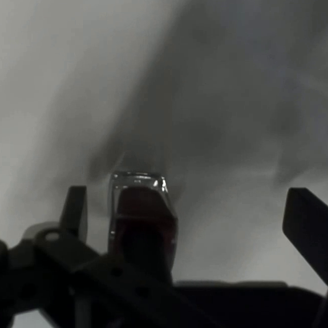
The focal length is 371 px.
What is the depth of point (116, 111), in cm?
17.2
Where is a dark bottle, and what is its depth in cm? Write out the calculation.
Position in the image: (145, 206)
Endpoints: (109, 225), (177, 226)
Apparent span = √((177 - 109)² + (226 - 225)²) = 68 px
Physical span ≈ 2.6 cm
Depth = focal length · physical span / apparent span = 371 · 2.6 / 68 = 14.2 cm
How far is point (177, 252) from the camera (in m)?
0.197
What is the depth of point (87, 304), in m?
0.094
